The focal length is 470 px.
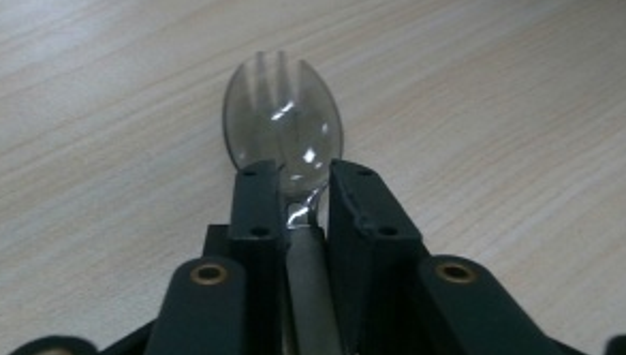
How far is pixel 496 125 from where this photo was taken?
0.143 m

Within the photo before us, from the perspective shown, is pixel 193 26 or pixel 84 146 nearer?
pixel 84 146

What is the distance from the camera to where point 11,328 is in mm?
99

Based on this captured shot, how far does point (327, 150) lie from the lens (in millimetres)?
116

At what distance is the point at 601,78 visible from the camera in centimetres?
15.7

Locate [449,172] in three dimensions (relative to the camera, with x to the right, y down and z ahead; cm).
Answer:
(3.7, -0.2, 13.2)

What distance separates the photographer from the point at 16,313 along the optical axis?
0.101m

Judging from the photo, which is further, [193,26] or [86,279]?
[193,26]

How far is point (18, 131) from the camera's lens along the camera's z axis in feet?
0.407

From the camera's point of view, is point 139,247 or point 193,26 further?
point 193,26

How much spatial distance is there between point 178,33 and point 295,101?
0.176 feet

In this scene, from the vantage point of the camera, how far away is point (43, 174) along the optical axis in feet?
0.388

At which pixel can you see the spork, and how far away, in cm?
[280,122], 12.0 cm

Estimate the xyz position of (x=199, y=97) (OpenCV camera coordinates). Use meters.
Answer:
(-0.034, -0.024, 0.136)

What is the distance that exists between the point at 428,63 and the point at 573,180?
2.14 inches

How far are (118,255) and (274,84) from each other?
0.202ft

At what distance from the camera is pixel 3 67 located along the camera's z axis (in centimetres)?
13.5

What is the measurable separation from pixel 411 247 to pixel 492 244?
0.189 feet
